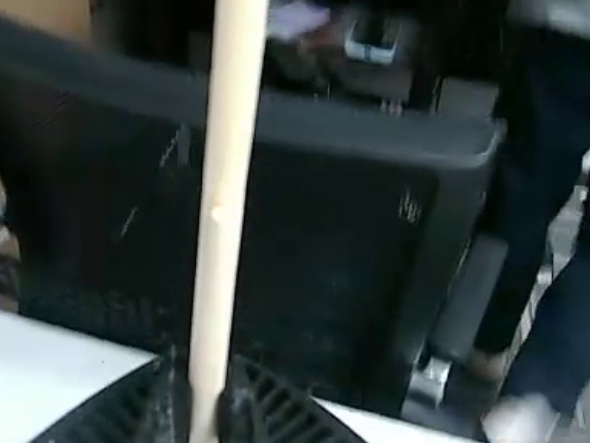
the spot at (457, 310) depth estimate - 0.70 m.
the spot at (586, 350) depth estimate - 1.18 m.
the spot at (478, 259)–the spot at (457, 310) distance - 0.08 m.
true distance the spot at (497, 324) to the spot at (558, 436) - 0.23 m.
